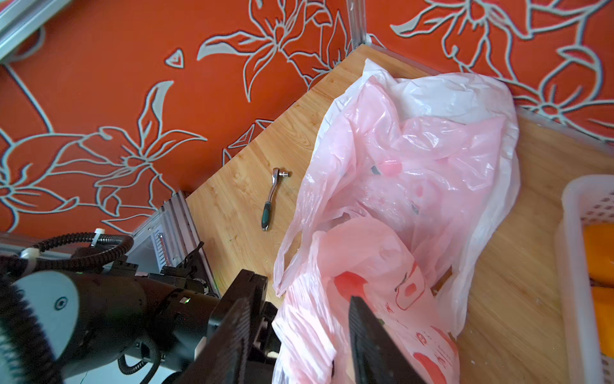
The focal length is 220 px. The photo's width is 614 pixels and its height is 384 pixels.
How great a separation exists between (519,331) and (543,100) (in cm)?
39.8

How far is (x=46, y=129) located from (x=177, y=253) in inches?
13.93

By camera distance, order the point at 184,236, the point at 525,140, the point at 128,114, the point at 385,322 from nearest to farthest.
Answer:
1. the point at 385,322
2. the point at 525,140
3. the point at 128,114
4. the point at 184,236

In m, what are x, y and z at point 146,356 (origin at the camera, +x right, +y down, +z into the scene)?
(-0.124, 0.127, 0.172)

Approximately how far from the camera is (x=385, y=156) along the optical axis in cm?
45.0

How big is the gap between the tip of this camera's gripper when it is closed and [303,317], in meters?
0.065

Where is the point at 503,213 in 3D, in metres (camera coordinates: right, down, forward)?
(0.331, 0.041, 0.350)

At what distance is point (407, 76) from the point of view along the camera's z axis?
0.569 m

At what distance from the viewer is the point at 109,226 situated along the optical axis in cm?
61.6

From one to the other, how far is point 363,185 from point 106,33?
0.558 m

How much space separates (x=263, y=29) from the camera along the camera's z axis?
1.775 feet

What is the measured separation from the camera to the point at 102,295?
0.149 metres

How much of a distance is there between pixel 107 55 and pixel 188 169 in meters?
0.305

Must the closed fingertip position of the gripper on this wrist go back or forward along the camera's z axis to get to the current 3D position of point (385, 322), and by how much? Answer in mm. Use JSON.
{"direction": "forward", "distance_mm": 91}

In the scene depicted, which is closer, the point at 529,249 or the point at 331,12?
the point at 529,249

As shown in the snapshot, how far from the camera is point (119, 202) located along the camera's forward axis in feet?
1.942

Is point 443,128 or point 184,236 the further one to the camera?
point 184,236

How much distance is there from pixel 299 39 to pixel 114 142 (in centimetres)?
53.3

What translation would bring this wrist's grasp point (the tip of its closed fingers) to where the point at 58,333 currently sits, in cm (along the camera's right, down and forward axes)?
(-14.1, 2.8, 2.9)

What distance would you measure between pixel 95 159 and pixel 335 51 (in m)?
0.719

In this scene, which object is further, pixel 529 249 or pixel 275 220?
pixel 275 220

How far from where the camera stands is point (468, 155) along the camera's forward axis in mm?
383

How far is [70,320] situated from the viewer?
0.127 m

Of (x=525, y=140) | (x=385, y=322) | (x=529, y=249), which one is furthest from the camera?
(x=525, y=140)

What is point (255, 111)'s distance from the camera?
0.667 m

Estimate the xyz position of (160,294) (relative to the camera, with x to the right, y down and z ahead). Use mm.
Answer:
(-127, 91, 196)

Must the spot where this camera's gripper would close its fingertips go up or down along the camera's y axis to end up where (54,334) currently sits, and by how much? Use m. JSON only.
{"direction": "down", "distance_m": 0.029}
